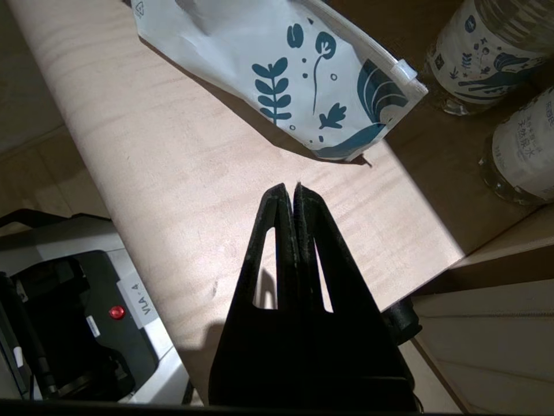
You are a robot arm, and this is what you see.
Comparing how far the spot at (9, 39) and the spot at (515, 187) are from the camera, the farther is the spot at (9, 39).
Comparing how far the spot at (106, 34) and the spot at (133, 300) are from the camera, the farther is the spot at (133, 300).
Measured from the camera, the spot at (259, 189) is 27.1 cm away.
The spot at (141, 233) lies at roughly 25.7 cm from the camera.
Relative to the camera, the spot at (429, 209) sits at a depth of 28.4 cm.
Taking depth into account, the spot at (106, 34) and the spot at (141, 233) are 16.9 cm apart.
